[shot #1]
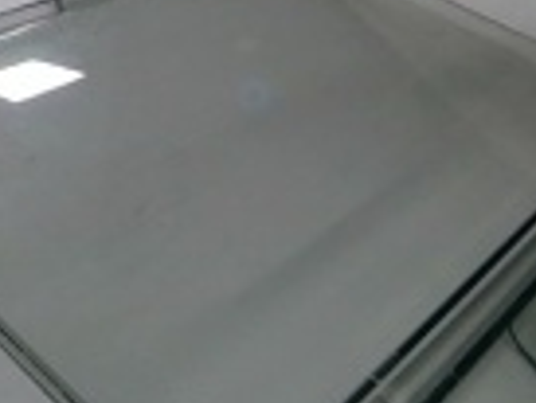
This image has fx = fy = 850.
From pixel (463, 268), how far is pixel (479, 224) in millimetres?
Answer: about 18 millimetres
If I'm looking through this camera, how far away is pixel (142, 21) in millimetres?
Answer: about 231 millimetres
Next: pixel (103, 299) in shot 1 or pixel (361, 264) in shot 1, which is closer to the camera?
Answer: pixel (103, 299) in shot 1
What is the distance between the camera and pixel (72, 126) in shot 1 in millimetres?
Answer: about 197 millimetres
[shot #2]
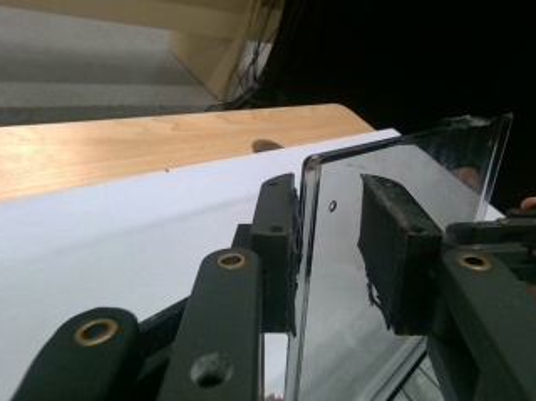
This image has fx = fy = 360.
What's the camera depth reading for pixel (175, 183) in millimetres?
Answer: about 295 millimetres
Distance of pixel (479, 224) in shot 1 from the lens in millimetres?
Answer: about 242 millimetres
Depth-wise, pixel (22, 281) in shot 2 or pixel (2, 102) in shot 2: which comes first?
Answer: pixel (22, 281) in shot 2
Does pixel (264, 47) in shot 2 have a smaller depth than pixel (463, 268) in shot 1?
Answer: nope
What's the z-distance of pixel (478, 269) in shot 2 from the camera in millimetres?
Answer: about 66 millimetres
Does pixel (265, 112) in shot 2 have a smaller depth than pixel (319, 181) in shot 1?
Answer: nope
